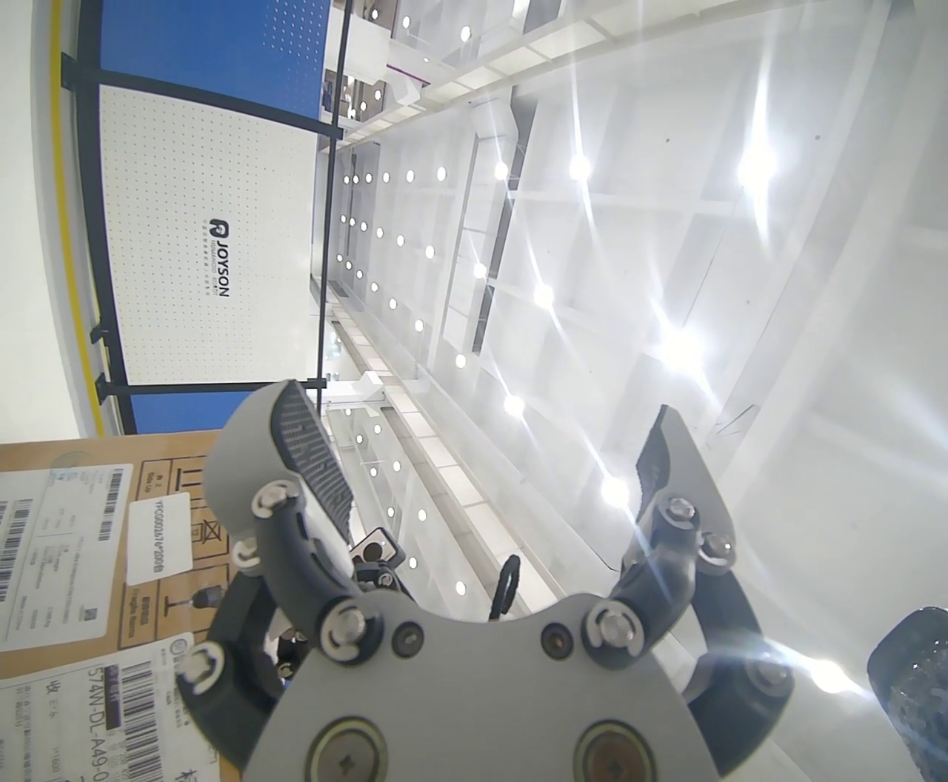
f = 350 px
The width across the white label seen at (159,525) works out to 3.1 centimetres.
